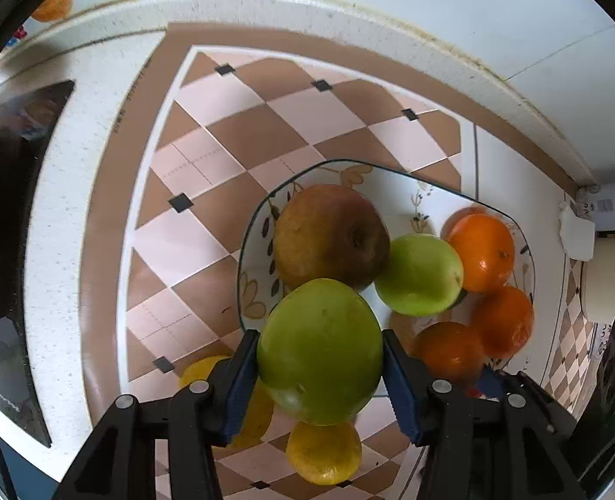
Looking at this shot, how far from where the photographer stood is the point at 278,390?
82mm

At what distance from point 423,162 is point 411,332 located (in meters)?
0.145

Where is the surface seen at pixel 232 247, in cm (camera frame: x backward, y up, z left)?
(-17.9, 0.2, 5.2)

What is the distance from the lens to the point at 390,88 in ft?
0.674

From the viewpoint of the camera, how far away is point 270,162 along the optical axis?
0.185m

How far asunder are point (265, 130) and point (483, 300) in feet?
0.742

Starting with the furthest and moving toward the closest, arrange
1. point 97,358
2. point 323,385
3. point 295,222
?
1. point 97,358
2. point 295,222
3. point 323,385

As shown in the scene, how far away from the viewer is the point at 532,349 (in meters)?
0.237

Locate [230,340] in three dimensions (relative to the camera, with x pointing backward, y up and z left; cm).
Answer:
(-17.6, -6.4, 5.5)

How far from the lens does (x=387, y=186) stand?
178mm

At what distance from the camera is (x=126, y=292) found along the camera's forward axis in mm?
163

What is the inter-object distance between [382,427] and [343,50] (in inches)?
13.82

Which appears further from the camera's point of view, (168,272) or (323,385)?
(168,272)

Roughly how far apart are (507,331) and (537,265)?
15.5 cm

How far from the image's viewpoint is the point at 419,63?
0.657ft

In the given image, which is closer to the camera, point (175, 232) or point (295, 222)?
point (295, 222)

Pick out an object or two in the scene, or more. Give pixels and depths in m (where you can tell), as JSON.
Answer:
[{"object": "patterned plate", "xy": [402, 186], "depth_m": 0.178}, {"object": "small green apple", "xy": [420, 273], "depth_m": 0.137}, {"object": "brown apple", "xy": [331, 237], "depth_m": 0.122}, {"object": "back wall", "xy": [402, 0]}, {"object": "large green fruit", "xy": [320, 352], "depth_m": 0.079}, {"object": "brown-and-pink checked mat", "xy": [246, 113], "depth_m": 0.183}]

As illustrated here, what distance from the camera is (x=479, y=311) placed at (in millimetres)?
185
